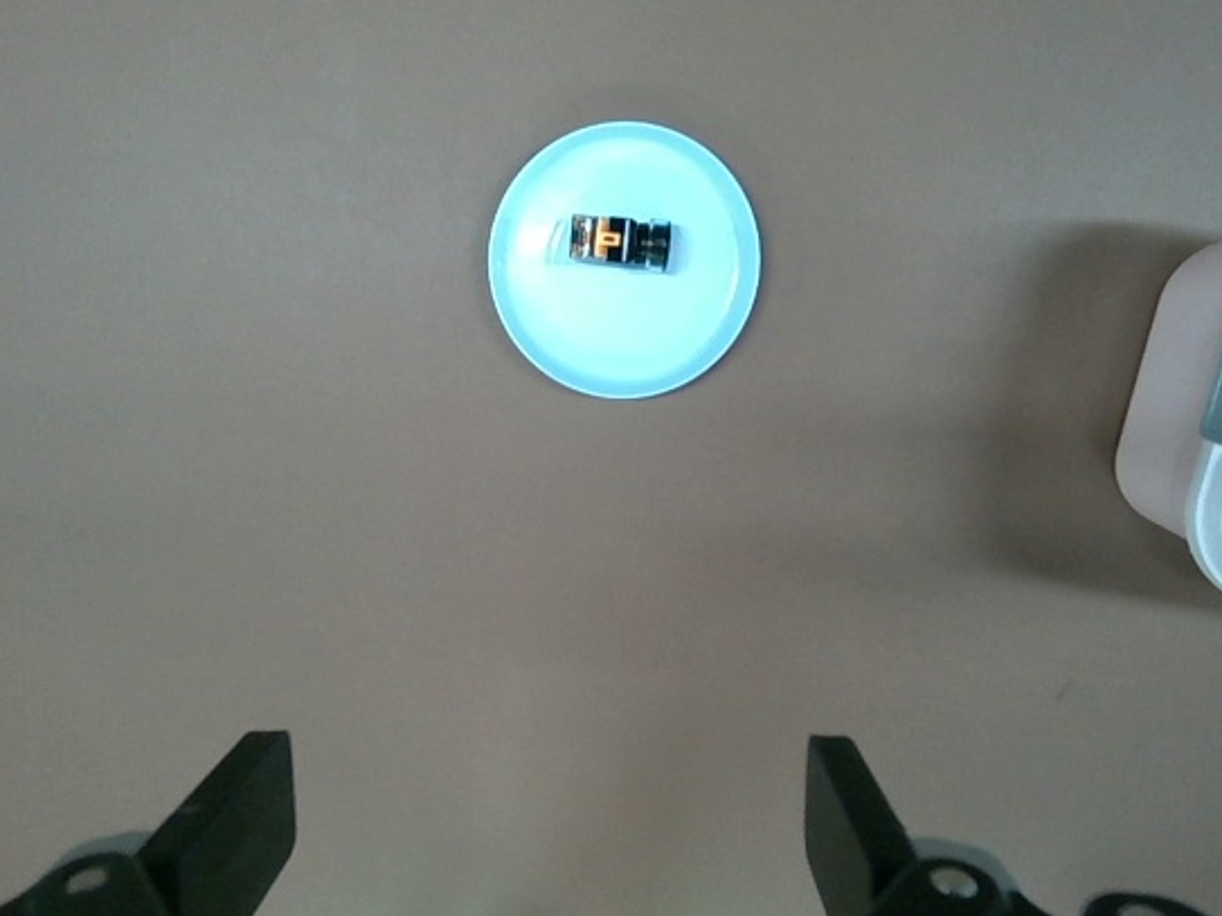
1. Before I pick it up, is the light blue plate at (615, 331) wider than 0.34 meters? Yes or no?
no
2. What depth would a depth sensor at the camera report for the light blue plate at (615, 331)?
around 0.612 meters
